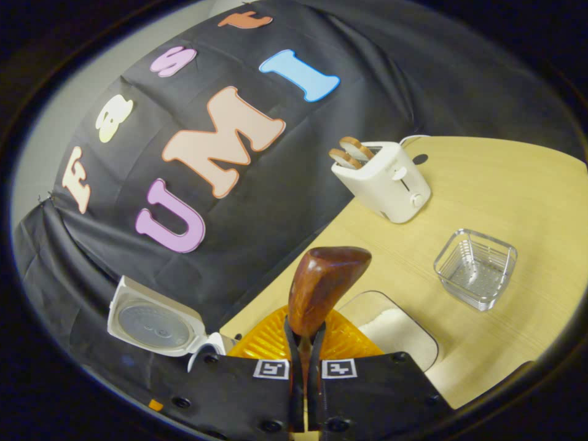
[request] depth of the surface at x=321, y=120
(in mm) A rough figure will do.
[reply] 595
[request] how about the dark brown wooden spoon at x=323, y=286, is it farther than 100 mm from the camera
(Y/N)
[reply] N
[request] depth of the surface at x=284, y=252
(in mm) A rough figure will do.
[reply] 754
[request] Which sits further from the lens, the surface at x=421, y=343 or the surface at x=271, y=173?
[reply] surface at x=271, y=173
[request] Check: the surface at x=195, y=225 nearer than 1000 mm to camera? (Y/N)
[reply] Y
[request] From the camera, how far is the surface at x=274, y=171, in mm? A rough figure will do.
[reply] 646
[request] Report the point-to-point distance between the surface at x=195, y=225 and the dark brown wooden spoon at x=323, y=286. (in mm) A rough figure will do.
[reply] 696
